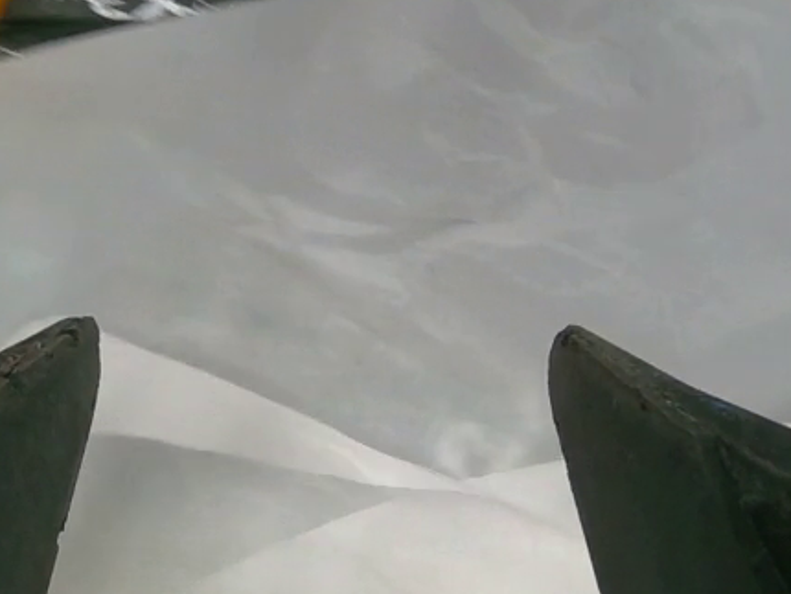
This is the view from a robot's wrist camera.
Q: What distance is the paper at pixel (372,173) from the robot's fingertips? Answer in inches. Roughly is fine. Reply in plain English.
A: The paper at pixel (372,173) is located 7in from the end effector's fingertips.
